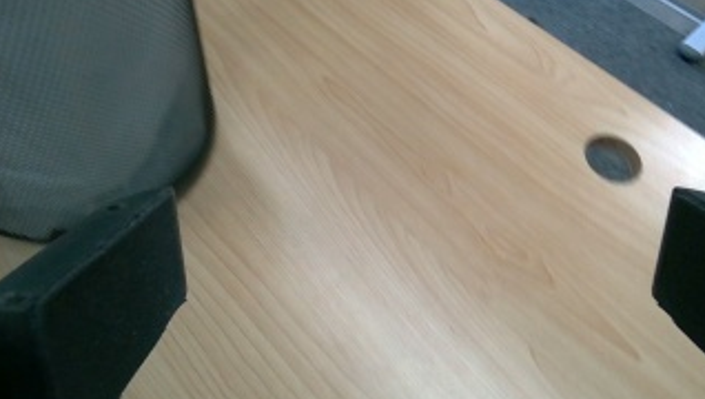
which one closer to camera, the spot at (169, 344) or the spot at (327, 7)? the spot at (169, 344)
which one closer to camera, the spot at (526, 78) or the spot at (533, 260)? the spot at (533, 260)
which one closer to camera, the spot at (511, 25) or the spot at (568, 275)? the spot at (568, 275)
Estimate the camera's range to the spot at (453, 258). roughly 34.8 cm
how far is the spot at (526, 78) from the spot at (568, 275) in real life roughly 19.2 cm
